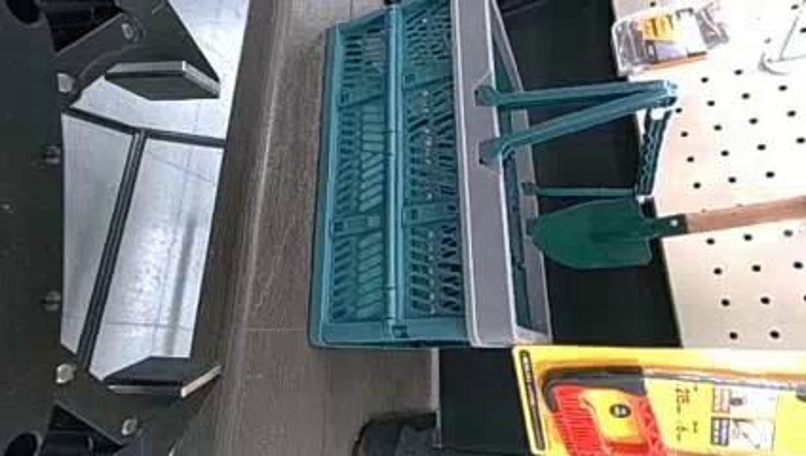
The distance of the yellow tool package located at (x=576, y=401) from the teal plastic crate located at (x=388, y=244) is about 7.4 in.
